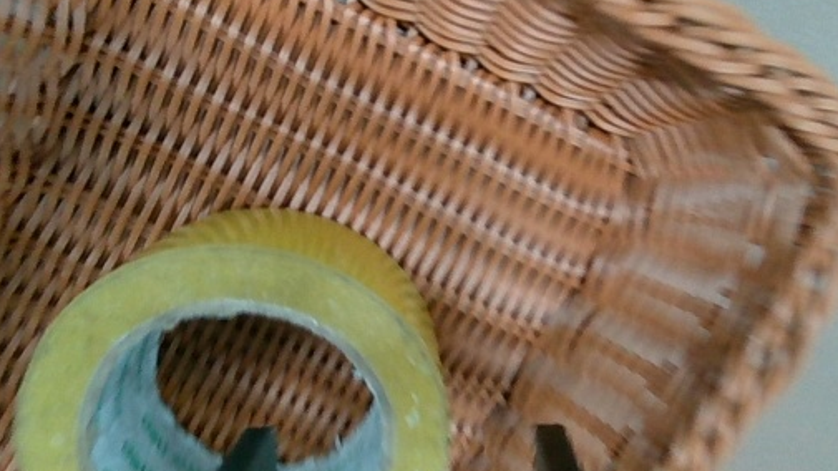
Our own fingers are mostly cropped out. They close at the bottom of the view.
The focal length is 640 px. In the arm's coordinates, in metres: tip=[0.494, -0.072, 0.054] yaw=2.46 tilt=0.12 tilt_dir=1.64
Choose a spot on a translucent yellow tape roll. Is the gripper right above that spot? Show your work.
Translucent yellow tape roll: at (105, 453)
Going straight down, the gripper lands at: (404, 445)
Offset right in the image ~ -0.083 m
Offset up in the image ~ -0.007 m
Image right, in the arm's axes = (cos(yaw), sin(yaw)) = (cos(2.46), sin(2.46)) = (-0.777, 0.630)
Image up, in the arm's axes = (-sin(yaw), cos(yaw)) = (-0.630, -0.777)
Move = offset right * image right + offset up * image up = -0.083 * (-0.777, 0.630) + (-0.007) * (-0.630, -0.777) = (0.069, -0.047) m
Goal = tip + move = (0.494, -0.072) + (0.069, -0.047) = (0.563, -0.119) m
Length of the move = sqrt(0.069**2 + (-0.047)**2) = 0.083 m
Lined up (within 0.02 m)? 0.083 >= 0.02, so no
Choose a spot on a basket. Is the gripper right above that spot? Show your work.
Basket: at (183, 19)
Going straight down, the gripper lands at: (404, 445)
Offset right in the image ~ -0.060 m
Offset up in the image ~ 0.112 m
Image right, in the arm's axes = (cos(yaw), sin(yaw)) = (cos(2.46), sin(2.46)) = (-0.777, 0.630)
Image up, in the arm's axes = (-sin(yaw), cos(yaw)) = (-0.630, -0.777)
Move = offset right * image right + offset up * image up = -0.060 * (-0.777, 0.630) + 0.112 * (-0.630, -0.777) = (-0.024, -0.125) m
Goal = tip + move = (0.494, -0.072) + (-0.024, -0.125) = (0.470, -0.197) m
Length of the move = sqrt((-0.024)**2 + (-0.125)**2) = 0.127 m
Lined up (within 0.02 m)? 0.127 >= 0.02, so no
